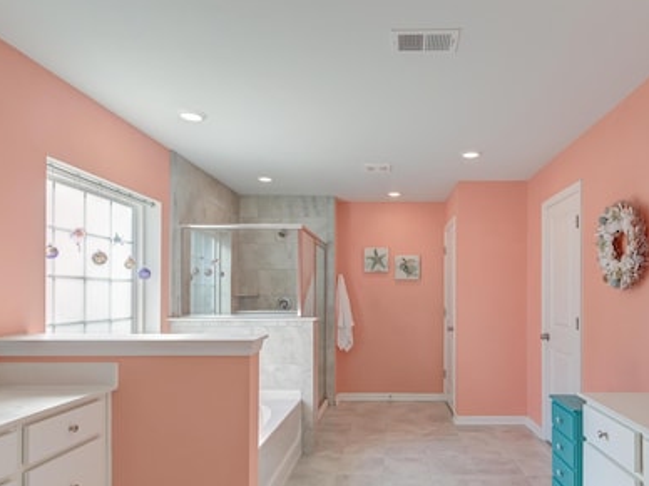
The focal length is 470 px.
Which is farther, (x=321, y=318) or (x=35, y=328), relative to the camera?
(x=321, y=318)

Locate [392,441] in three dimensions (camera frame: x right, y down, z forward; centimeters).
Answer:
(59, 171, 388)

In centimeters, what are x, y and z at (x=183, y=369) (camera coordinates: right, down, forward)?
(-60, 55, 204)

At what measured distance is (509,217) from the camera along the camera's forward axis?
14.4 feet

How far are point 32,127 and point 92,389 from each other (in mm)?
1263

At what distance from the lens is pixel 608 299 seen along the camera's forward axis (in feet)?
8.84

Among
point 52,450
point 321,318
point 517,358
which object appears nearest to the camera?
point 52,450

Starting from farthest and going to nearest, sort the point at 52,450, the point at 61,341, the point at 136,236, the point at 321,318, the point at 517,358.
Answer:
the point at 321,318 → the point at 517,358 → the point at 136,236 → the point at 61,341 → the point at 52,450

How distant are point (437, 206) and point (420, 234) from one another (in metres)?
0.41

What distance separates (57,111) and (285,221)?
303cm

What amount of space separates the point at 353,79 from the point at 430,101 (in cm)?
50

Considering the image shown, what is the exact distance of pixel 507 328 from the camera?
4.32 m

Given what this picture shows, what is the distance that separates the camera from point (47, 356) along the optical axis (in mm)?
2085

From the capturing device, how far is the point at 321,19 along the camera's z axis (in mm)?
1886

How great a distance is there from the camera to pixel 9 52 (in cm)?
221

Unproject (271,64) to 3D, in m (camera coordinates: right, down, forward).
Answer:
(-0.23, -0.83, 2.27)

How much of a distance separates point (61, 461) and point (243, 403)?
0.67 metres

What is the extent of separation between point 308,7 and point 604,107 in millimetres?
1893

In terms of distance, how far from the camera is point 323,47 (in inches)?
82.7

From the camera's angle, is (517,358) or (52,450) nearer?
(52,450)

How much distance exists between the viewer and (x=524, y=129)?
3037 millimetres

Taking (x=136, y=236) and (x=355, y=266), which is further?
(x=355, y=266)

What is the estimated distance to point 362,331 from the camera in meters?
5.50
